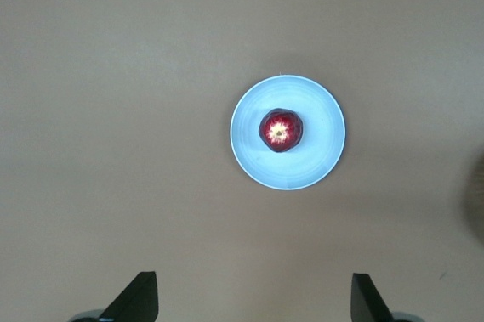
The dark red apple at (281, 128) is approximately 6.8 cm in width.
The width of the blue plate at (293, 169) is 19.8 cm.
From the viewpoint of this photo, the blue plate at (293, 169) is 59.6 cm away.
